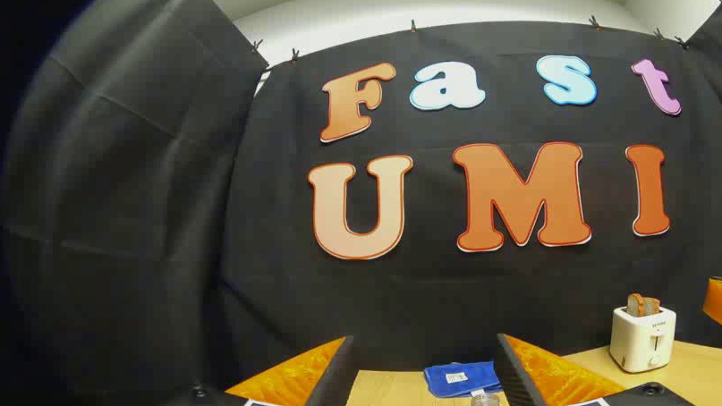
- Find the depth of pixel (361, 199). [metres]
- Roughly 0.792 metres.
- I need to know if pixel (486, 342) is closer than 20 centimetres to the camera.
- No.
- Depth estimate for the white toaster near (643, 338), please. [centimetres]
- Somewhere near 30.7 centimetres.
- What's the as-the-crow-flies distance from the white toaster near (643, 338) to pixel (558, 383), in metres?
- I get 0.610 metres.
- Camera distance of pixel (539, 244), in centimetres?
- Looks like 59.2 centimetres.
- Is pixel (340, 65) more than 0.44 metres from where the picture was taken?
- Yes.
